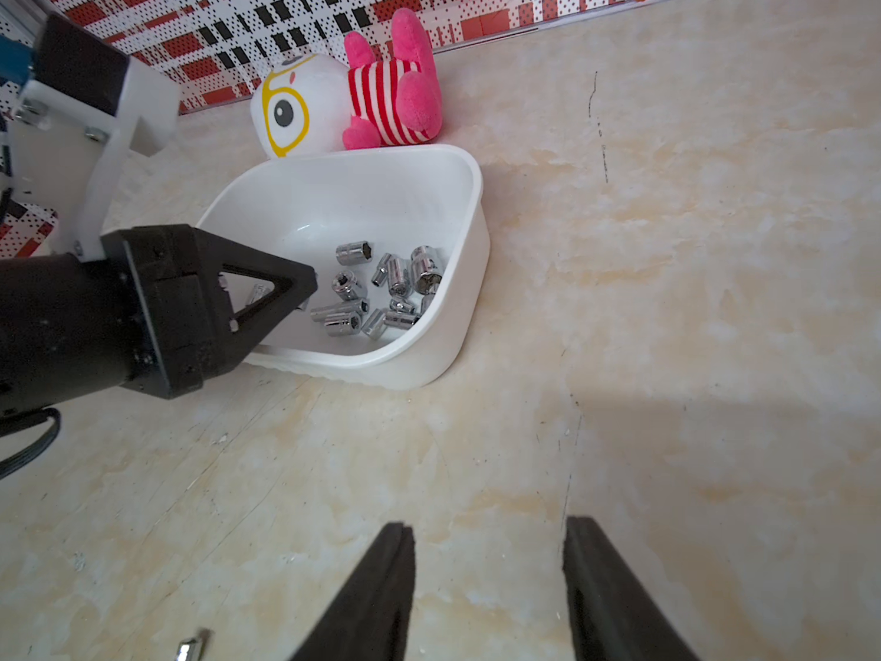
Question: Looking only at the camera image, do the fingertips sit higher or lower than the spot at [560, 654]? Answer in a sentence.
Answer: In the camera image, the fingertips appear higher than the spot at [560, 654].

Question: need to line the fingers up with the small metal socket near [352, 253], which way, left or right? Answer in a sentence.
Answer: Aligning the TCP with the small metal socket near [352, 253] requires a shift to the left.

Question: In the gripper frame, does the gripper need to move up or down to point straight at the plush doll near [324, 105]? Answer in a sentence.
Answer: In the gripper frame, the vertical direction toward the plush doll near [324, 105] is up.

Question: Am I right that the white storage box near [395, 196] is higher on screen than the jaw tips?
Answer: Yes.

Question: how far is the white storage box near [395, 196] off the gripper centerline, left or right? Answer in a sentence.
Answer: Lining my fingers up with the white storage box near [395, 196] takes a sideways move of 7.4 centimetres to the left.

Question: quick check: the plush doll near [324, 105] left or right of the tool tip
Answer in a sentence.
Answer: For alignment with the plush doll near [324, 105], the direction of travel is left.

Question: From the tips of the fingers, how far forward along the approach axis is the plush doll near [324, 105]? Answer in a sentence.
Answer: For the fingertips to be even with the plush doll near [324, 105], the arm must advance 35.1 centimetres.

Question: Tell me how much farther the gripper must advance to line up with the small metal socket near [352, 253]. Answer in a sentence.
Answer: Ignoring sideways offset, the small metal socket near [352, 253] is ahead of the fingertips along the approach axis by 26.4 centimetres.

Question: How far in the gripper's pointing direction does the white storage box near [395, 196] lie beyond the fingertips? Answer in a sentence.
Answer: In the gripper's forward direction, the gap from the tips to the white storage box near [395, 196] measures 27.4 centimetres.

